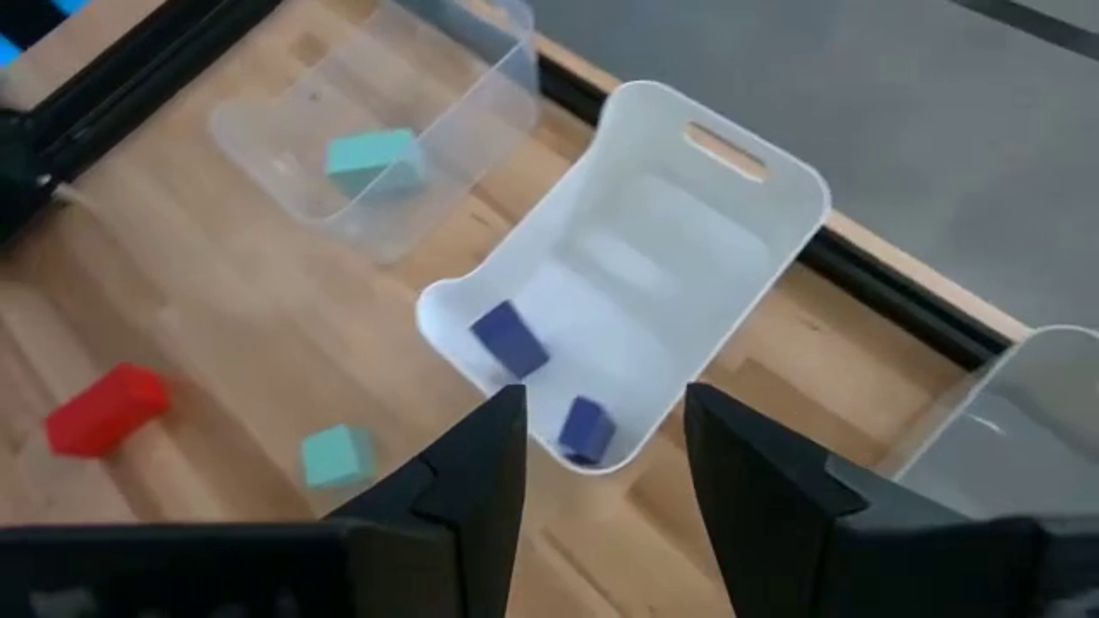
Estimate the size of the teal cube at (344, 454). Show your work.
Actual span: about 3.8 cm
Endpoints: (304, 462), (371, 449)
Span in the image = sqrt((371 - 304)^2 + (462 - 449)^2) = 68 px
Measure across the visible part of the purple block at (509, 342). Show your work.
Actual span: about 2.3 cm
Endpoints: (493, 355), (527, 329)
Span in the image = sqrt((527 - 493)^2 + (355 - 329)^2) = 43 px
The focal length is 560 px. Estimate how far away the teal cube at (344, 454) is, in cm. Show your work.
Distance from the camera = focal length * actual span / span in the image = 560 * 3.8 / 68 = 31.3 cm
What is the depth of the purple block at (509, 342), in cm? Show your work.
Distance from the camera = focal length * actual span / span in the image = 560 * 2.3 / 43 = 30.0 cm
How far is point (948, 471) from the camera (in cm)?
29.9
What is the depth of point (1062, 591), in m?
0.037
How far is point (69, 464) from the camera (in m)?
0.379
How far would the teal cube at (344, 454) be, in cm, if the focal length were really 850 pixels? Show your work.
Distance from the camera = focal length * actual span / span in the image = 850 * 3.8 / 68 = 47.5 cm
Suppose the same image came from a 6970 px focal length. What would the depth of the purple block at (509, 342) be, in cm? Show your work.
Distance from the camera = focal length * actual span / span in the image = 6970 * 2.3 / 43 = 372.8 cm
